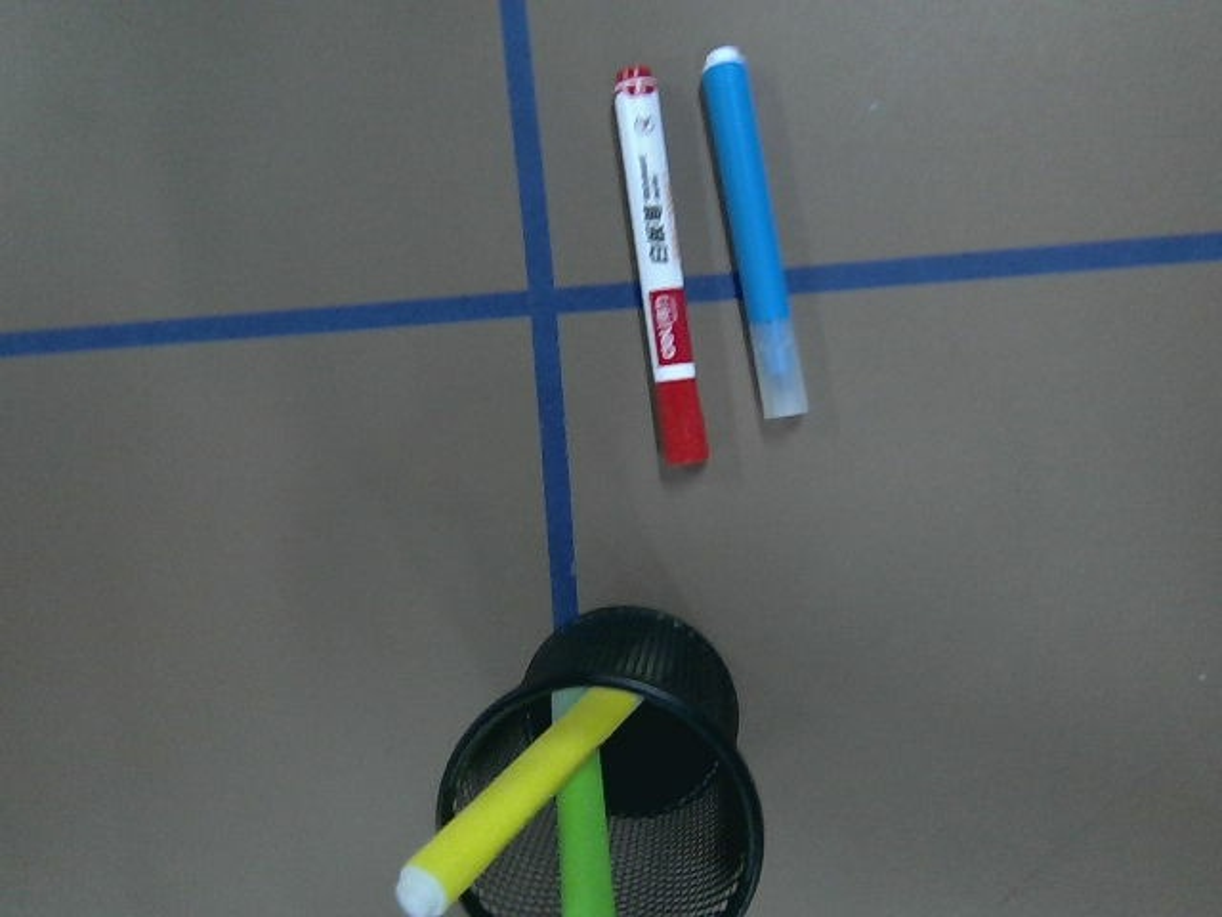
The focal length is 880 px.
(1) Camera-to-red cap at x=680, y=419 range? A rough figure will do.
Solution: 32 centimeters or so.
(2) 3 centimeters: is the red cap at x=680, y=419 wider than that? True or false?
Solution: False.
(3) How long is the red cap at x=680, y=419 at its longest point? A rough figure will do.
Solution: Looks like 3 centimeters.
